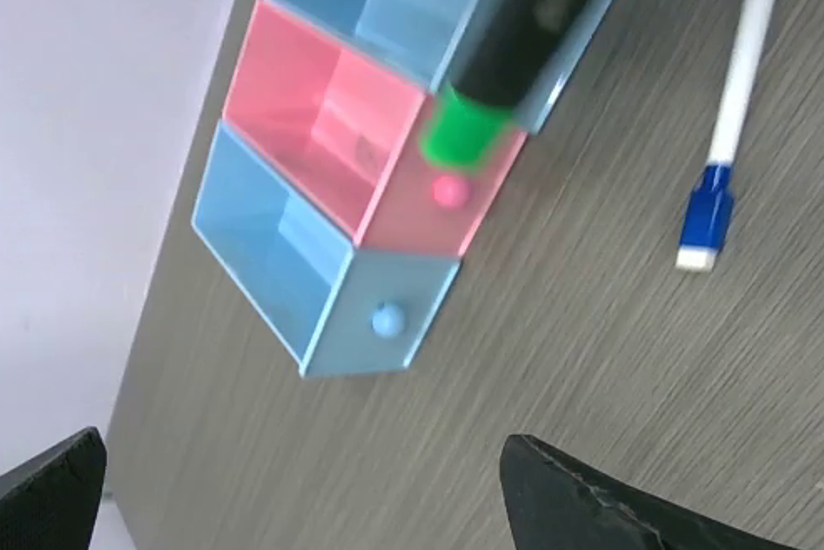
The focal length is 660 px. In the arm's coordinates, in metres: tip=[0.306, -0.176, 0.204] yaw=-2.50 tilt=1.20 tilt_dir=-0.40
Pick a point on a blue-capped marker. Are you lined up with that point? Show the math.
Blue-capped marker: pixel (709, 213)
Going straight down, the gripper lands at: (678, 423)
Gap right in the image ≈ 0.019 m
Gap up in the image ≈ 0.081 m
Image right, in the arm's axes = (cos(yaw), sin(yaw)) = (cos(-2.50), sin(-2.50)) = (-0.801, -0.598)
Image up, in the arm's axes = (-sin(yaw), cos(yaw)) = (0.598, -0.801)
Move = gap right × image right + gap up × image up = 0.019 × (-0.801, -0.598) + 0.081 × (0.598, -0.801) = (0.033, -0.076) m
New position = tip + move = (0.306, -0.176) + (0.033, -0.076) = (0.339, -0.252) m
Distance to move = √(0.033² + (-0.076)²) = 0.083 m
Lined up (within 0.02 m)? 0.083 ≥ 0.02, so no
